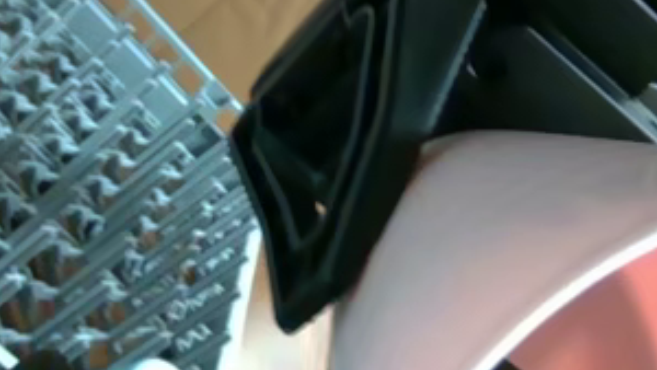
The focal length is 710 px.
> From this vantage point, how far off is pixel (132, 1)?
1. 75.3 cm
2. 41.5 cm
1. 75.3 cm
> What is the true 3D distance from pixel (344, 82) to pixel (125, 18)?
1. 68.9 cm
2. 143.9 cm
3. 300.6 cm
1. 68.9 cm
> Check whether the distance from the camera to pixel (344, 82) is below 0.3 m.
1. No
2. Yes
2. Yes
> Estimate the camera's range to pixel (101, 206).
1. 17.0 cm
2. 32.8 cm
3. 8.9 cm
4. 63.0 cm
4. 63.0 cm
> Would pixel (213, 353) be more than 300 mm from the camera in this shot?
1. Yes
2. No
1. Yes
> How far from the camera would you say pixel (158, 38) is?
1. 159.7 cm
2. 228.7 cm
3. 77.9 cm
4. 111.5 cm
3. 77.9 cm
